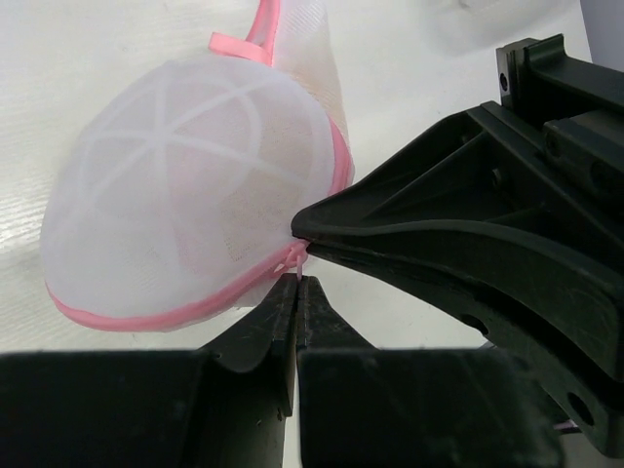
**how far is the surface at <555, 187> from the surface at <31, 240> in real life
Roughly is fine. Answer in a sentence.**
My estimate is 0.28 m.

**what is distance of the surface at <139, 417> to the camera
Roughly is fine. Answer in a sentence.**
I'd say 0.03 m.

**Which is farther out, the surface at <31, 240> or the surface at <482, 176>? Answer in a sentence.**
The farther one is the surface at <31, 240>.

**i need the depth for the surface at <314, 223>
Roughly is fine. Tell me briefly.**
Around 0.14 m.

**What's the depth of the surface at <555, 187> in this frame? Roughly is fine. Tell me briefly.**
Maybe 0.09 m.

